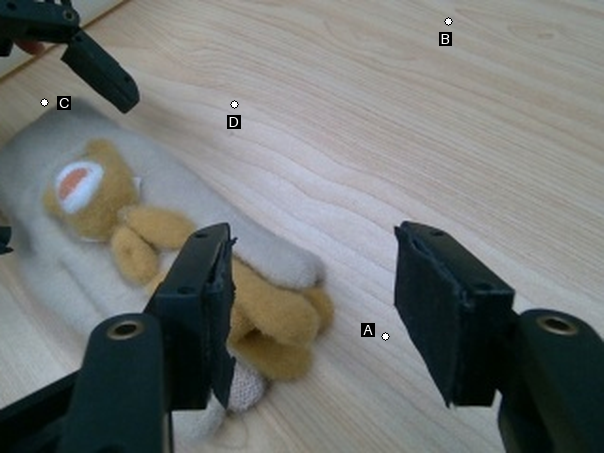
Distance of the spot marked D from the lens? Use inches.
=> Approximately 10.5 inches
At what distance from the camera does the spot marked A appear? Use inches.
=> Approximately 7.2 inches
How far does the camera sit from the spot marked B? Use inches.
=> Approximately 11.5 inches
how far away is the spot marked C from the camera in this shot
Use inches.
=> Approximately 11.3 inches
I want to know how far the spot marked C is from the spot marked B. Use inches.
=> Approximately 11.6 inches
